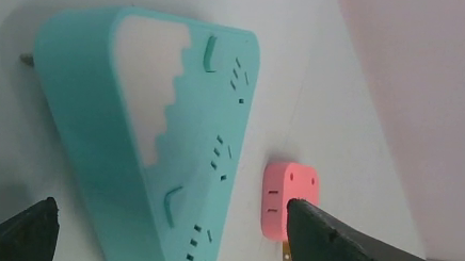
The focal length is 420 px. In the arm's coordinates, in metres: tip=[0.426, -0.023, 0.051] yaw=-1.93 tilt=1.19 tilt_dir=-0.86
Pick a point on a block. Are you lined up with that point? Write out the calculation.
Block: pixel (150, 168)
Where the gripper would land if it went straight down: (166, 211)
Offset right in the image ≈ -0.012 m
Offset up in the image ≈ 0.015 m
Image right, in the arm's axes = (cos(yaw), sin(yaw)) = (cos(-1.93), sin(-1.93)) = (-0.352, -0.936)
Image up, in the arm's axes = (-sin(yaw), cos(yaw)) = (0.936, -0.352)
Move = offset right * image right + offset up * image up = -0.012 * (-0.352, -0.936) + 0.015 * (0.936, -0.352) = (0.018, 0.006) m
New position = tip + move = (0.426, -0.023) + (0.018, 0.006) = (0.444, -0.017) m
Distance to move = sqrt(0.018^2 + 0.006^2) = 0.019 m
Lined up (within 0.02 m)? 0.019 < 0.02, so yes
